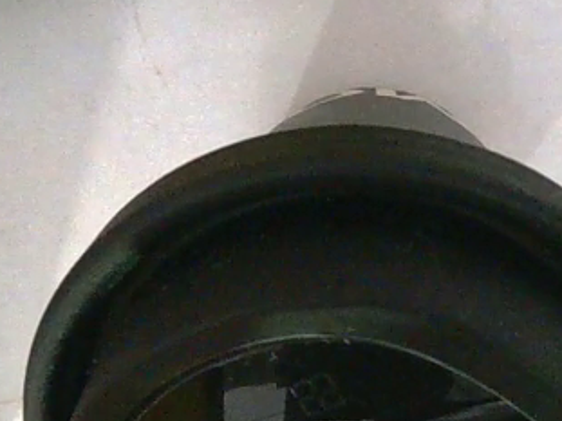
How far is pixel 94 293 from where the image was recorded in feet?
0.289

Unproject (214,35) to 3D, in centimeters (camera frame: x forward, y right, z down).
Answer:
(18.3, -1.6, -4.3)

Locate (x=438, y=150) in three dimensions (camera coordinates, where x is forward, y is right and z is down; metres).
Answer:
(0.082, 0.018, -0.007)

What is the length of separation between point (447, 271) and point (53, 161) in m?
0.150

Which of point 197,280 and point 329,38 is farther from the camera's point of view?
point 329,38

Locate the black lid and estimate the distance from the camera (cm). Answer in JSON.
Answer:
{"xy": [349, 365], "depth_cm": 7.6}

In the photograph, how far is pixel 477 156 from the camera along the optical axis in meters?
0.083

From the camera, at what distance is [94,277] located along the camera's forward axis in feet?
0.287

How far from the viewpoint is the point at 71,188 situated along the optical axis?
203mm

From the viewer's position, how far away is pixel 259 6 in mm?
179

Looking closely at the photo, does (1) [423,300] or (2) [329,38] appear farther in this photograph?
(2) [329,38]

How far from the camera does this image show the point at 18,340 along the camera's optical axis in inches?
8.80

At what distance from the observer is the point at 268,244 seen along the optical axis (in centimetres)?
8.1

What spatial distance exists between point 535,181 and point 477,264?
0.013 m

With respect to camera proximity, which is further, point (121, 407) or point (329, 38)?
point (329, 38)

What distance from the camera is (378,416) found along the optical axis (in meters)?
0.077

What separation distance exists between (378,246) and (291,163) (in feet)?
0.046
